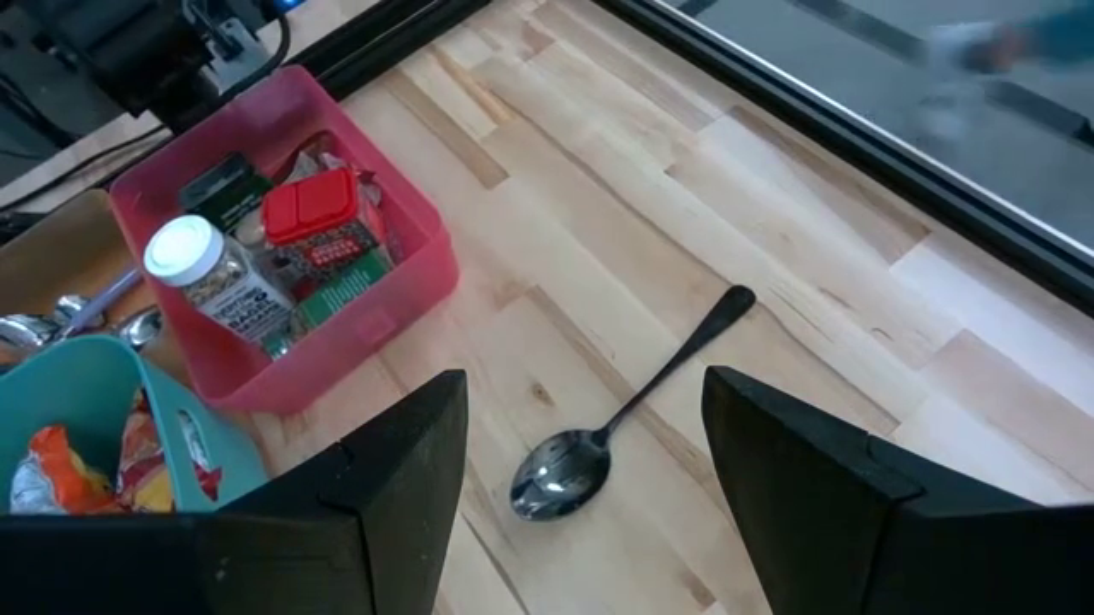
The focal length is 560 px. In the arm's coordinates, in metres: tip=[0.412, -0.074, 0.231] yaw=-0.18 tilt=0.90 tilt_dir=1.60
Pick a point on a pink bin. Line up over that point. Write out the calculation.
Pink bin: pixel (388, 310)
Where the gripper would land: (669, 543)
Error right in the image ≈ -0.171 m
Error up in the image ≈ 0.148 m
Image right, in the arm's axes = (cos(yaw), sin(yaw)) = (cos(-0.18), sin(-0.18)) = (0.984, -0.179)
Image up, in the arm's axes = (-sin(yaw), cos(yaw)) = (0.179, 0.984)
Move = error right * image right + error up * image up = -0.171 * (0.984, -0.179) + 0.148 * (0.179, 0.984) = (-0.142, 0.176) m
Goal = tip + move = (0.412, -0.074) + (-0.142, 0.176) = (0.270, 0.102) m
Distance to move = sqrt((-0.142)^2 + 0.176^2) = 0.226 m
Lined up already (within 0.02 m)? 0.226 >= 0.02, so no
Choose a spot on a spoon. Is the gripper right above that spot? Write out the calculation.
Spoon: pixel (559, 477)
Where the gripper would land: (669, 543)
Error right in the image ≈ -0.057 m
Error up in the image ≈ 0.035 m
Image right, in the arm's axes = (cos(yaw), sin(yaw)) = (cos(-0.18), sin(-0.18)) = (0.984, -0.179)
Image up, in the arm's axes = (-sin(yaw), cos(yaw)) = (0.179, 0.984)
Move = error right * image right + error up * image up = -0.057 * (0.984, -0.179) + 0.035 * (0.179, 0.984) = (-0.050, 0.045) m
Goal = tip + move = (0.412, -0.074) + (-0.050, 0.045) = (0.362, -0.029) m
Distance to move = sqrt((-0.050)^2 + 0.045^2) = 0.067 m
Lined up (within 0.02 m)? 0.067 >= 0.02, so no
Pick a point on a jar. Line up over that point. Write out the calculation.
Jar: pixel (195, 258)
Where the gripper would land: (669, 543)
Error right in the image ≈ -0.258 m
Error up in the image ≈ 0.150 m
Image right, in the arm's axes = (cos(yaw), sin(yaw)) = (cos(-0.18), sin(-0.18)) = (0.984, -0.179)
Image up, in the arm's axes = (-sin(yaw), cos(yaw)) = (0.179, 0.984)
Move = error right * image right + error up * image up = -0.258 * (0.984, -0.179) + 0.150 * (0.179, 0.984) = (-0.227, 0.194) m
Goal = tip + move = (0.412, -0.074) + (-0.227, 0.194) = (0.185, 0.120) m
Distance to move = sqrt((-0.227)^2 + 0.194^2) = 0.299 m
Lined up already (within 0.02 m)? 0.299 >= 0.02, so no
